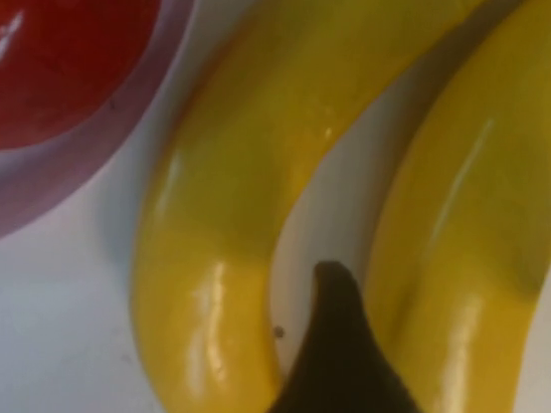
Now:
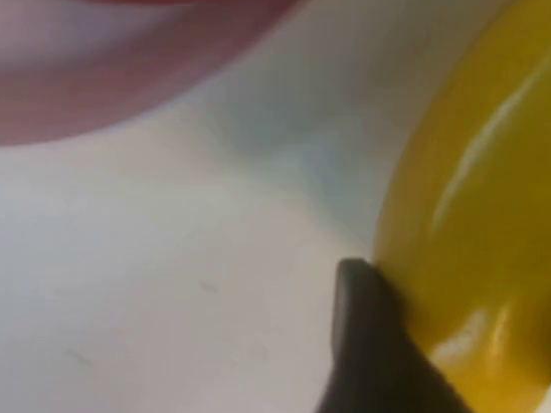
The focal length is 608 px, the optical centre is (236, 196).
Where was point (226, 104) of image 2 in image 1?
[119, 194]
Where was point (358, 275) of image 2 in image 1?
on the gripper
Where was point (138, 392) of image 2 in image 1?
out of view
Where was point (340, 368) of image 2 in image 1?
on the gripper
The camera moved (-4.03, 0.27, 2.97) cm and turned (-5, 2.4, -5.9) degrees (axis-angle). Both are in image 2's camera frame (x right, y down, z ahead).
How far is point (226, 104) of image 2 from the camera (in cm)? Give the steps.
In image 1: (119, 194)
Lens distortion: small
Without the rotation = (119, 194) rotated by (5, -2.4, 5.9) degrees = (95, 127)
Disparity in x = 95 − 226 = -131 px
Pixels from centre = 95 − 236 = -141 px
Depth = (focal length × move right − pixels from centre × move ahead) ÷ disparity = (608 × (-4.03) − (-141) × 2.97) ÷ (-131) = (-2450.24 − (-418.77)) ÷ (-131) = -2031.47 ÷ (-131) = 15.5 cm
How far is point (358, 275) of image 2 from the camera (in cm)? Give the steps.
In image 1: it moves with the camera, so can't triangulate
Estimated depth ≈ 10.8 cm
